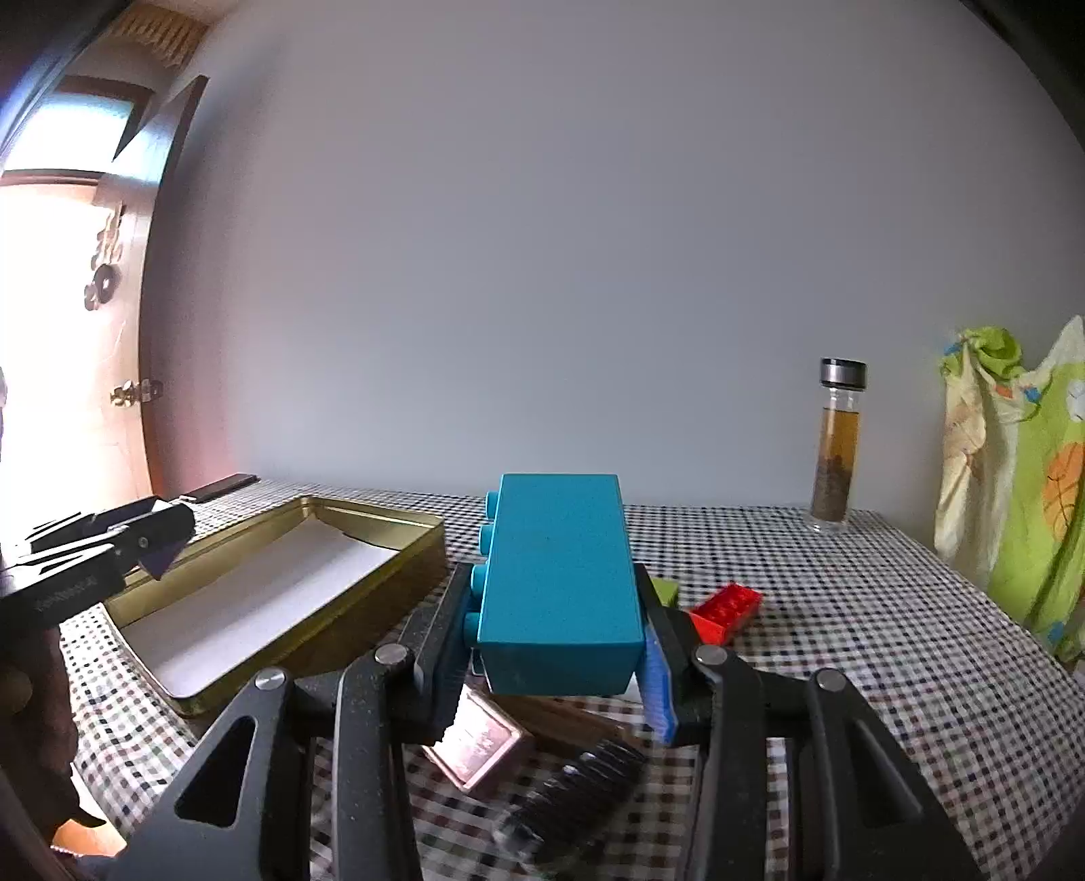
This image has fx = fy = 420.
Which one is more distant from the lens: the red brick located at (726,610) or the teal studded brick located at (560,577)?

red brick

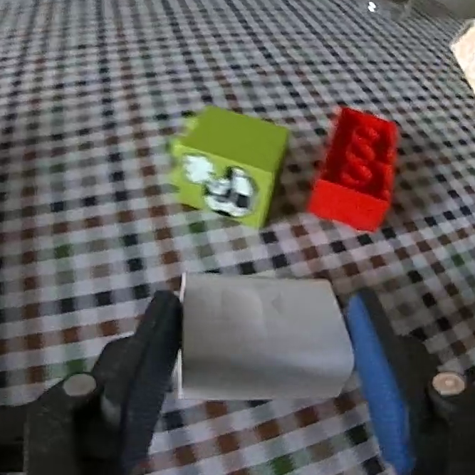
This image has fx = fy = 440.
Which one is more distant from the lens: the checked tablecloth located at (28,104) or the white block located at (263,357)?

checked tablecloth

